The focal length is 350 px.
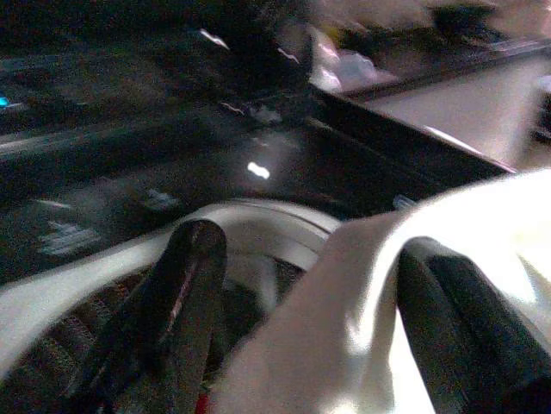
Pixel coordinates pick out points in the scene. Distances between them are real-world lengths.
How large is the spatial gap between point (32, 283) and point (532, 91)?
118.2 centimetres

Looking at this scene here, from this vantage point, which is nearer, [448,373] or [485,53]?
[448,373]

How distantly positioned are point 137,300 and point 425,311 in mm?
62

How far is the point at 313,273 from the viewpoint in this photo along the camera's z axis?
10.5 centimetres

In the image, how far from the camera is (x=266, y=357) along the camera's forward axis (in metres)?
0.102

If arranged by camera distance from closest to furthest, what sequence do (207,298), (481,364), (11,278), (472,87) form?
(481,364)
(207,298)
(11,278)
(472,87)

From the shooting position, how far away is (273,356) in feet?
0.329

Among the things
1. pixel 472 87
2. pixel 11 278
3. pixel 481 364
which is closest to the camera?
pixel 481 364

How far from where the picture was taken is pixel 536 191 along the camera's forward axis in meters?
0.105

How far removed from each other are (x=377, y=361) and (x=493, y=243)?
1.99 inches

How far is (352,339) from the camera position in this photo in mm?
84

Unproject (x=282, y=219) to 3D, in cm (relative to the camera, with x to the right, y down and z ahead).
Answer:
(0.6, 1.7, 46.0)

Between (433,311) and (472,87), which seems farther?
(472,87)

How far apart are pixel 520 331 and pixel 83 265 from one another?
0.425 m

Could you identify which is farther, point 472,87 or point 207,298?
point 472,87

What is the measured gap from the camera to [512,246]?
0.349 ft

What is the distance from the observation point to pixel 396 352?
94 millimetres

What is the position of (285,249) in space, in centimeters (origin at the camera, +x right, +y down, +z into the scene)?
(1.0, 6.1, 49.8)

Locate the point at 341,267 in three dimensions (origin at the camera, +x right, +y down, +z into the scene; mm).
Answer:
(17, 17, 96)

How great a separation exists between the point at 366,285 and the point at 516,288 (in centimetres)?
5.4

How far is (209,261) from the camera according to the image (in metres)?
0.085

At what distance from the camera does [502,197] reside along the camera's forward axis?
103 millimetres
